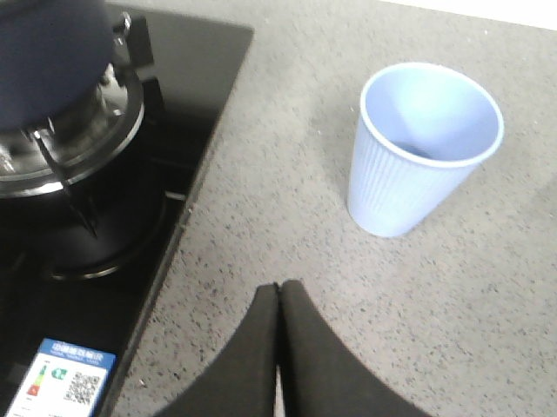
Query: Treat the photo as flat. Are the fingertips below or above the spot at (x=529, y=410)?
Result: Above
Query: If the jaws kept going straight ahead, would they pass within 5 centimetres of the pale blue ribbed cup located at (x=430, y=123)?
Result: No
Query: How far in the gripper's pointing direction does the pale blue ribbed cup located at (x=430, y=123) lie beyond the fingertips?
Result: 19.4 centimetres
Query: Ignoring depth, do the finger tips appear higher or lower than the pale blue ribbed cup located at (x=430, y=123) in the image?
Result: Lower
